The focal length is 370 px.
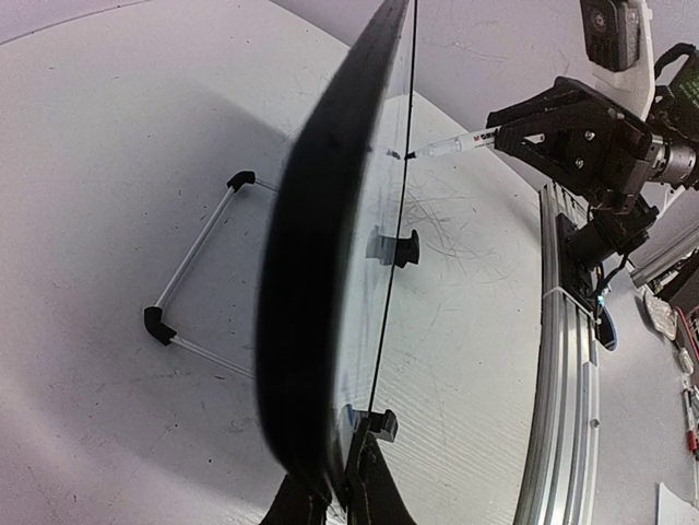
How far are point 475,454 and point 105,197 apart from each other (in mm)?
348

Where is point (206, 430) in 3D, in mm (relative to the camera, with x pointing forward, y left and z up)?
(186, 76, -99)

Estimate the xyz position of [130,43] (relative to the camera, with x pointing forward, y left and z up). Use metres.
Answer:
(0.351, 0.255, 0.258)

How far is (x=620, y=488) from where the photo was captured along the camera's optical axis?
29.7 cm

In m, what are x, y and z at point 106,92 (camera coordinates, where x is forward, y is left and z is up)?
(0.292, 0.230, 0.161)

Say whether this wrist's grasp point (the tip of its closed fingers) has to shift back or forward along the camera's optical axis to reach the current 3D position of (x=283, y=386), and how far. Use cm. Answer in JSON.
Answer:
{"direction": "back", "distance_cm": 4.2}

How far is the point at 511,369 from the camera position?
0.33 m

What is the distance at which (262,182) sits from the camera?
31.5cm

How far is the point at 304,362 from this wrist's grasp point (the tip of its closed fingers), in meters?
0.06

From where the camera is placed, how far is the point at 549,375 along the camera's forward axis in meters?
0.34

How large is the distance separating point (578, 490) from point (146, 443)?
373 millimetres

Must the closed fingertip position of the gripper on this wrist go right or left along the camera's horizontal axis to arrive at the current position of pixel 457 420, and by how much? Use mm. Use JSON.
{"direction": "right", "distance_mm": 93}

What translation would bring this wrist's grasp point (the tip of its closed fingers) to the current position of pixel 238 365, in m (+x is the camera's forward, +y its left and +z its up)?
(0.124, 0.063, -0.016)

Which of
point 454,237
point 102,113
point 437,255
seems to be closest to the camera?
point 102,113

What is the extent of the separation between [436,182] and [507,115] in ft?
0.80

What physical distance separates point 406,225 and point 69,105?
35.6 centimetres

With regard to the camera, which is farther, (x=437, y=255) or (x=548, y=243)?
(x=548, y=243)

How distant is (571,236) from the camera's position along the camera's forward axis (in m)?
0.51

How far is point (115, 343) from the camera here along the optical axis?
18.8 cm

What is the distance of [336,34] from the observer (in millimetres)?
632

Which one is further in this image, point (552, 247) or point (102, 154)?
point (552, 247)

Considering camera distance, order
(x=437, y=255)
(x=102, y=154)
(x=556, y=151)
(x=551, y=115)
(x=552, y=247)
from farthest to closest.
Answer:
(x=552, y=247), (x=437, y=255), (x=102, y=154), (x=556, y=151), (x=551, y=115)

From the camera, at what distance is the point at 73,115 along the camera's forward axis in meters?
0.26

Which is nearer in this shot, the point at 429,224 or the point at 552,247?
the point at 429,224

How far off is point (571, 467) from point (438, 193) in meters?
0.35

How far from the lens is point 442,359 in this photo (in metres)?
0.30

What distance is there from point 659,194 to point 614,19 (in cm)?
54.2
